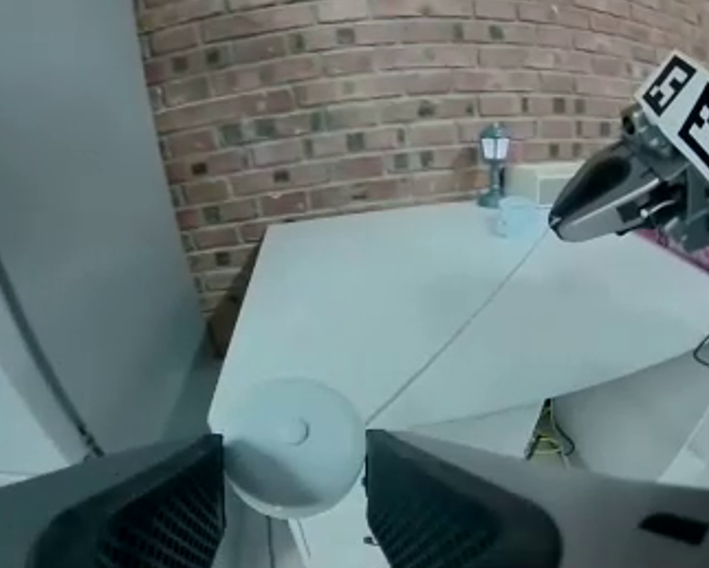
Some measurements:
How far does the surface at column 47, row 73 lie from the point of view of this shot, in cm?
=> 24.0 cm
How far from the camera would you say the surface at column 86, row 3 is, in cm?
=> 29.8 cm
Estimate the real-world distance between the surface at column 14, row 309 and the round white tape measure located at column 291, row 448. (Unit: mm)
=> 296 mm
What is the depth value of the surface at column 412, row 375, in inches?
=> 11.9 in
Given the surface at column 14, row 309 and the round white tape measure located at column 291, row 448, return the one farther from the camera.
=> the surface at column 14, row 309
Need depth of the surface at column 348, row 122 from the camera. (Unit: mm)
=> 708 mm
